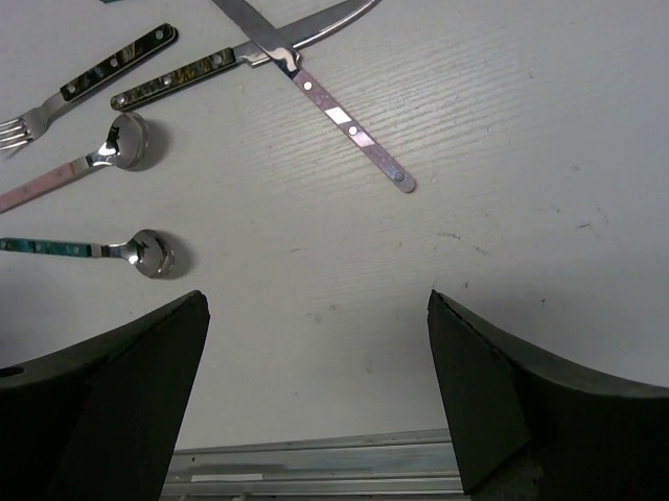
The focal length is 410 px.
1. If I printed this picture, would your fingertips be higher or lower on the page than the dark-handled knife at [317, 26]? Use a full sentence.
The fingertips are lower in the picture.
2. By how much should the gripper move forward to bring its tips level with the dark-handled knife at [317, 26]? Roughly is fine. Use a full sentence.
For the fingertips to be even with the dark-handled knife at [317, 26], the arm must advance 23 centimetres.
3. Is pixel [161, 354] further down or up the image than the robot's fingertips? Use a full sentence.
In the image, pixel [161, 354] appears further down.
